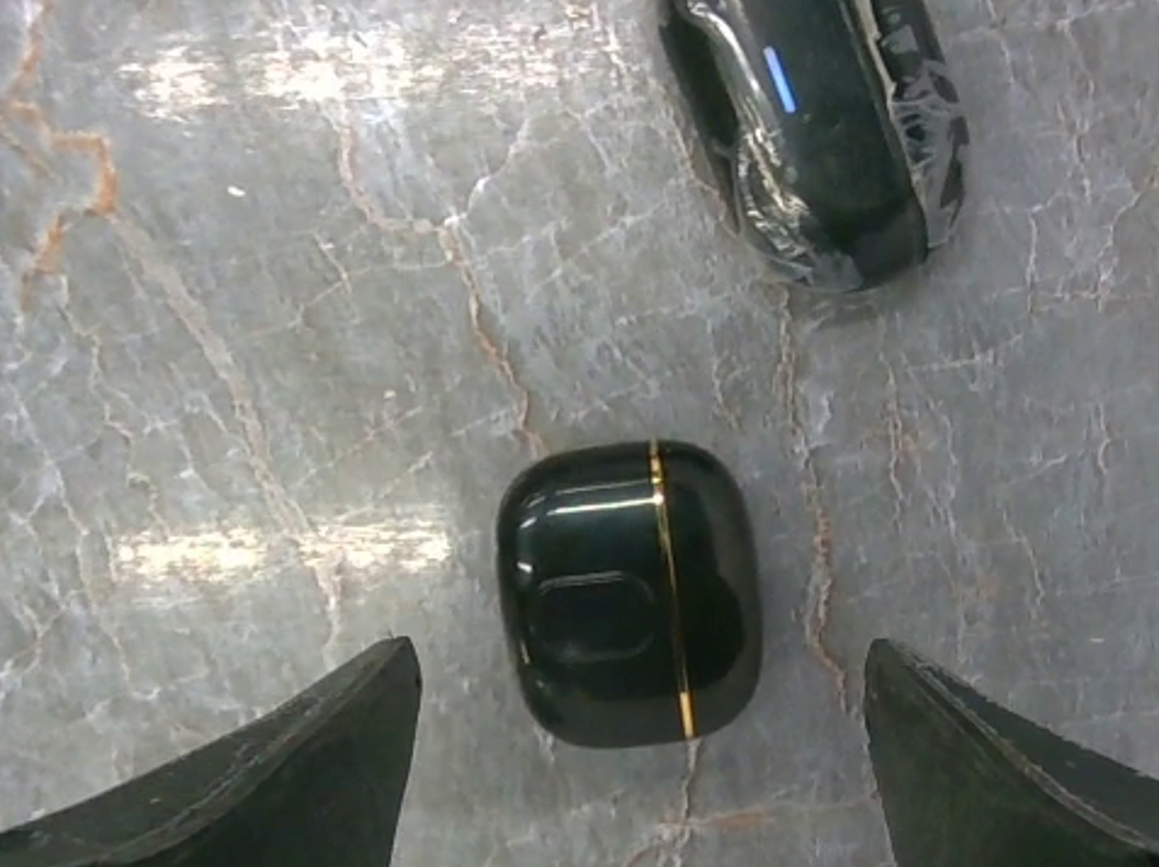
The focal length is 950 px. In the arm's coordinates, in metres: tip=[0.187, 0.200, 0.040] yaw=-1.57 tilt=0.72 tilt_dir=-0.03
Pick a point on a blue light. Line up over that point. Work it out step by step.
Blue light: pixel (778, 78)
Where the gripper would land: (638, 657)
Error right in the image ≈ 0.021 m
Error up in the image ≈ 0.089 m
Image right, in the arm's axes = (cos(yaw), sin(yaw)) = (cos(-1.57), sin(-1.57)) = (0.001, -1.000)
Image up, in the arm's axes = (-sin(yaw), cos(yaw)) = (1.000, 0.001)
Move = error right * image right + error up * image up = 0.021 * (0.001, -1.000) + 0.089 * (1.000, 0.001) = (0.089, -0.021) m
New position = tip + move = (0.187, 0.200) + (0.089, -0.021) = (0.276, 0.179) m
Distance to move = sqrt(0.089^2 + (-0.021)^2) = 0.091 m
Already lined up (within 0.02 m)? 0.091 >= 0.02, so no
